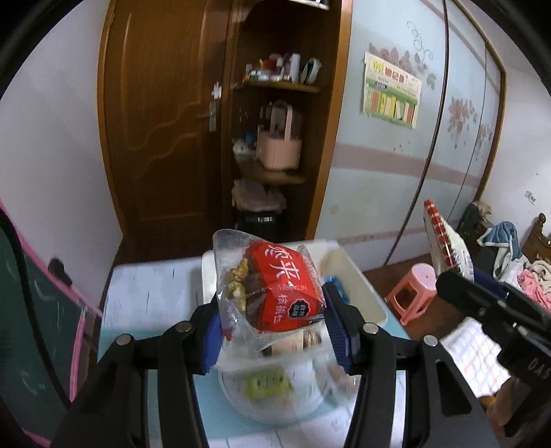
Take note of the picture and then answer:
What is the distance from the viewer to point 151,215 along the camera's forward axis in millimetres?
1380

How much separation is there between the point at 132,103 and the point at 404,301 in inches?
86.22

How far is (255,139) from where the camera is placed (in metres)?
1.183

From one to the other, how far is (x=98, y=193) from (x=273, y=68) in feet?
4.145

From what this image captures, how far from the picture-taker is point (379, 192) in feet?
3.354

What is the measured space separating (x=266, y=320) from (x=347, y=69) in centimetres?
89.6

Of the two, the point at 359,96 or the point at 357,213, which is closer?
the point at 359,96

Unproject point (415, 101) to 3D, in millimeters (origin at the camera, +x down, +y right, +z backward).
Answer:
(-669, 712, -731)

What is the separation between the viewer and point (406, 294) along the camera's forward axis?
4.118 ft

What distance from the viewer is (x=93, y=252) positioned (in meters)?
0.910

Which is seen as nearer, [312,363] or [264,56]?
[312,363]

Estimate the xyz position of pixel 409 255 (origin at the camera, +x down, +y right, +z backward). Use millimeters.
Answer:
(183, 1171, -1553)

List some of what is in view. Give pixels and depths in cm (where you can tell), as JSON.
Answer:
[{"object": "red walnut snack packet", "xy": [281, 286], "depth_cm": 8.6}, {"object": "white bin", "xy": [362, 293], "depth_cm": 39.2}, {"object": "pink stool", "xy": [411, 293]}, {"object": "counter", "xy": [151, 296], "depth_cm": 40.4}, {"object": "green snack packet", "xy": [269, 383], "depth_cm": 28.0}, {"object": "wooden door", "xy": [161, 120], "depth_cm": 103.0}]

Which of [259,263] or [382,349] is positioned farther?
[259,263]

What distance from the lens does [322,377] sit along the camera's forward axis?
11.98 inches

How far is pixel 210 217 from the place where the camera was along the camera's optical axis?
5.046ft

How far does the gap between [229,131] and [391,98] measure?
942mm

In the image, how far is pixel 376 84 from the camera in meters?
0.655
